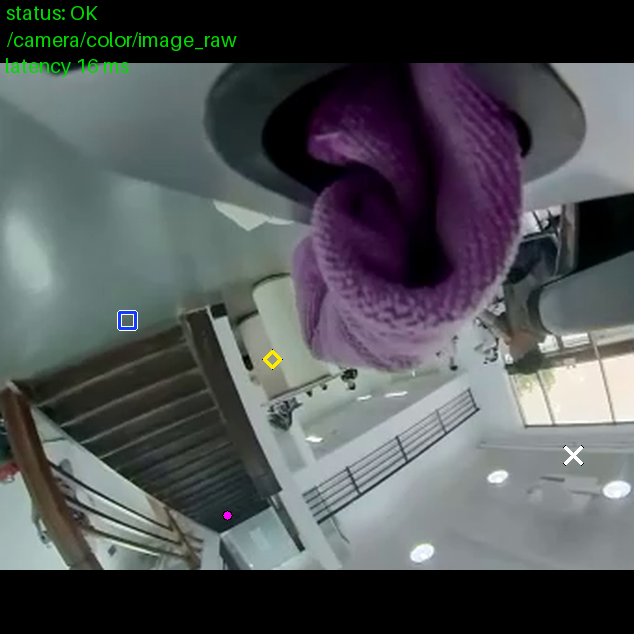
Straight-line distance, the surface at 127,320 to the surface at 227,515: 4.16 m.
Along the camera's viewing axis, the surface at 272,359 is 2.30 m out.
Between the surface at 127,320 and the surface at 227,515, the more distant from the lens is the surface at 227,515.
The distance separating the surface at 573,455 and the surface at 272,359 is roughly 7.06 m.
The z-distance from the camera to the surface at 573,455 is 4.21 m.
